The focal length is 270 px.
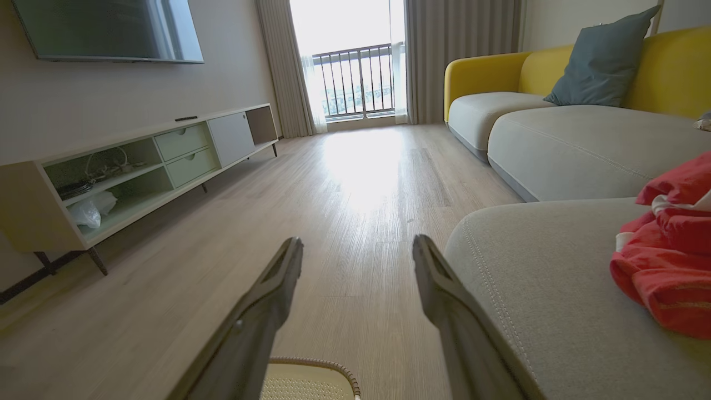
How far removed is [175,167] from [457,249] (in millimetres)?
1477

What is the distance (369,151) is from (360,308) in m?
1.743

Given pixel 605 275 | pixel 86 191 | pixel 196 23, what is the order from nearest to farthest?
1. pixel 605 275
2. pixel 86 191
3. pixel 196 23

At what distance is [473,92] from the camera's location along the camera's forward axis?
245.6 centimetres

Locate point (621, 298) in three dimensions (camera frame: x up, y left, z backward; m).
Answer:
(-0.098, -0.265, -0.264)

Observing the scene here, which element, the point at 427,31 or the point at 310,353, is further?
the point at 427,31

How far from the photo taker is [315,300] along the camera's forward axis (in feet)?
2.703

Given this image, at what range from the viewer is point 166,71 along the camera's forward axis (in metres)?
1.778

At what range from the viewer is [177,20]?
176.9 centimetres

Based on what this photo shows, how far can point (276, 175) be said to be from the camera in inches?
81.25

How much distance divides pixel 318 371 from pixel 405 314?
329 millimetres

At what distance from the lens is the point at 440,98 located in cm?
325.3

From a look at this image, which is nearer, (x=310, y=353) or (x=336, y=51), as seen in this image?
(x=310, y=353)

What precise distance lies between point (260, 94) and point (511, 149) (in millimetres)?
2612

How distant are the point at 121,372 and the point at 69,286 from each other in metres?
0.670

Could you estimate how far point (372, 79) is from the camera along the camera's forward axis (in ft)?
10.997

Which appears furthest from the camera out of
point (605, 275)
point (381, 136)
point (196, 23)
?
point (381, 136)

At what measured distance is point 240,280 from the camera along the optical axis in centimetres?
95.4

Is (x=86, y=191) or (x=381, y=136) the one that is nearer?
(x=86, y=191)

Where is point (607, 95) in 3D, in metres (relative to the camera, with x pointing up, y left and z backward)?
(0.459, -1.116, -1.178)

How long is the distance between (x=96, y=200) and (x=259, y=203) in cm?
71.1

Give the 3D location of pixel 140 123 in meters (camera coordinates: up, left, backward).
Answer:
(0.444, 1.253, -1.582)

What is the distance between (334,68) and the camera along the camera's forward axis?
3318 mm
